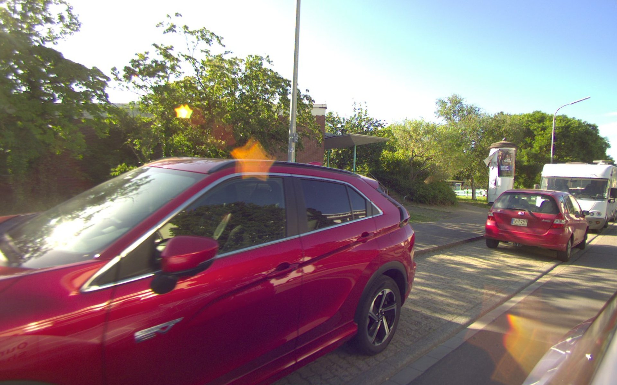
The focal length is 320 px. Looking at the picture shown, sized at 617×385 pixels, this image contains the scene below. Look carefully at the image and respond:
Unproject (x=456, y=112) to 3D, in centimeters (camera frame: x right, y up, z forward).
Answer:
(1380, 667, 2893)

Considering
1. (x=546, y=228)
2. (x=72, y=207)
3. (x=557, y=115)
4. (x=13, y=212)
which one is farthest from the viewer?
(x=557, y=115)

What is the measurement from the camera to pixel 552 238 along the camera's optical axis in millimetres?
6829

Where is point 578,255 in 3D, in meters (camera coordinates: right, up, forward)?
(6.40, -1.50, 7.44)

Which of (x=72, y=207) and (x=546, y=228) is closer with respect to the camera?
(x=72, y=207)

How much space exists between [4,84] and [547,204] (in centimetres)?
1284

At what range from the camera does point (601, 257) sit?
7217mm

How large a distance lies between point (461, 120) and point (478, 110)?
3.03 m

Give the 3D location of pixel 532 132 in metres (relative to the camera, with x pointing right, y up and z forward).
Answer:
(21.51, 5.08, 30.06)

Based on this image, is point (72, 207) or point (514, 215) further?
point (514, 215)

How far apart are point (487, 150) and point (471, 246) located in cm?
2154

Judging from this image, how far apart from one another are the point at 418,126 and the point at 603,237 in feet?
31.6

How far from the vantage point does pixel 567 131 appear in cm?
2813

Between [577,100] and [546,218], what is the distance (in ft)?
90.8

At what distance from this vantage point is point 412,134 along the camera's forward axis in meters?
18.9

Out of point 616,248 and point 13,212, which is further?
point 616,248

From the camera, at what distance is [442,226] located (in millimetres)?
9980

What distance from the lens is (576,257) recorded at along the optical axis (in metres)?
7.22

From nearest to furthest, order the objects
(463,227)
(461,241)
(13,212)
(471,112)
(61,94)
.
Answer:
1. (13,212)
2. (461,241)
3. (61,94)
4. (463,227)
5. (471,112)

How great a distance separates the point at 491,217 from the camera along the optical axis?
25.2 ft

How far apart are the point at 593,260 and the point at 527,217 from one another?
4.94ft

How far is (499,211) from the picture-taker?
7619mm

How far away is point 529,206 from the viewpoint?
7.37 m
